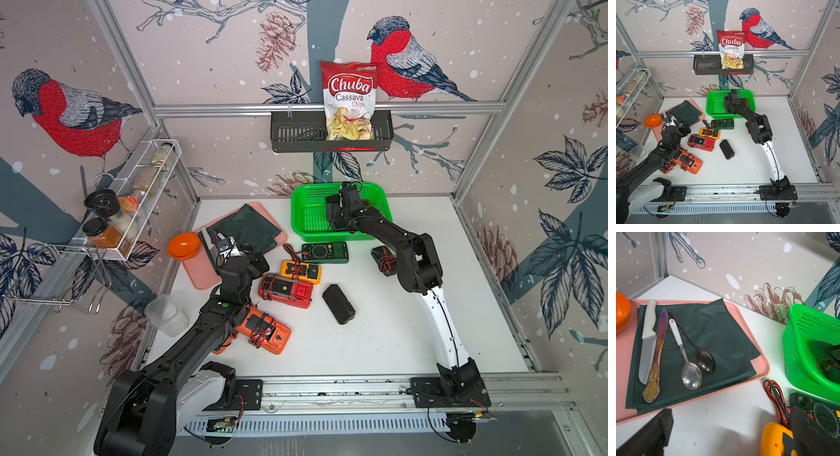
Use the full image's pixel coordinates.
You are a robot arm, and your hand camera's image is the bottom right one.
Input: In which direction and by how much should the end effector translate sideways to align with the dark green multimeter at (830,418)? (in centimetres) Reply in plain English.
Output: Laterally, the dark green multimeter at (830,418) lies away from the gripper tips by 20.7 centimetres to the right.
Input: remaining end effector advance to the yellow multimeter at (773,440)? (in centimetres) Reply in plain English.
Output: To be level with the yellow multimeter at (773,440), the gripper must still advance 4.6 centimetres.
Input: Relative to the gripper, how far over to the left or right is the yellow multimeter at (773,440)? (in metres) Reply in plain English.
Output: The arm's lateral step to align the jaws with the yellow multimeter at (773,440) is 0.065 metres to the right.
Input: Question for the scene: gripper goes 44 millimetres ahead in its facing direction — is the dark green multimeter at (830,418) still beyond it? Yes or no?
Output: Yes
